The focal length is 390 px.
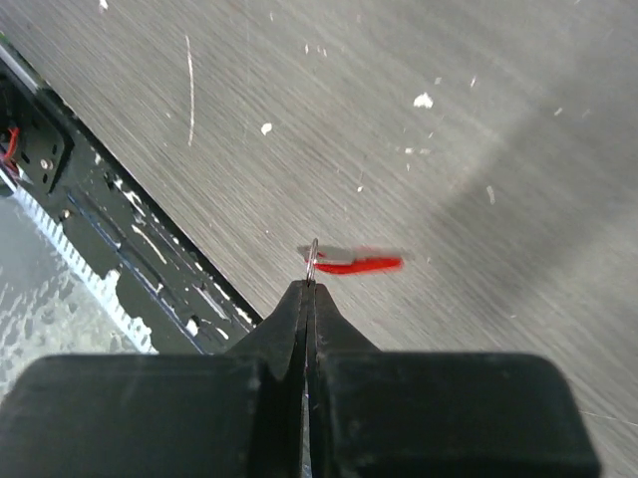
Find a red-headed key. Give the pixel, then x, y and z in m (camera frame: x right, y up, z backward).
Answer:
(361, 264), at (0.031, -0.014, -0.257)

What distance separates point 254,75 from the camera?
26.6 cm

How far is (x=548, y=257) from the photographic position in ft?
0.68

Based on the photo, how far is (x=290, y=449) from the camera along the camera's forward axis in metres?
0.07

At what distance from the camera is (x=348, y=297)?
0.27 m

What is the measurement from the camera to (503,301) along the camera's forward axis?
0.728ft

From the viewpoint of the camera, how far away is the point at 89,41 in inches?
13.10

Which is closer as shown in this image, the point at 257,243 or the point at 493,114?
the point at 493,114

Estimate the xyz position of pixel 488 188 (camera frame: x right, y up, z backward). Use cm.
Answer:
(9.6, 3.0, -21.5)

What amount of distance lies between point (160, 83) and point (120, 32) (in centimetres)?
6.0

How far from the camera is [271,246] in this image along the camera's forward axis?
28.6cm

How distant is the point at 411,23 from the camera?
21.6 centimetres

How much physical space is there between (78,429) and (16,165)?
1.642 feet

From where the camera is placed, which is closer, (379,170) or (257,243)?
(379,170)

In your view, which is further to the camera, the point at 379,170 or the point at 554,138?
the point at 379,170

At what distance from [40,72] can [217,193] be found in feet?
0.78

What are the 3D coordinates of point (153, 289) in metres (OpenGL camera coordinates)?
(-0.145, -0.041, -0.353)

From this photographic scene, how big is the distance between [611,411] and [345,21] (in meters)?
0.27
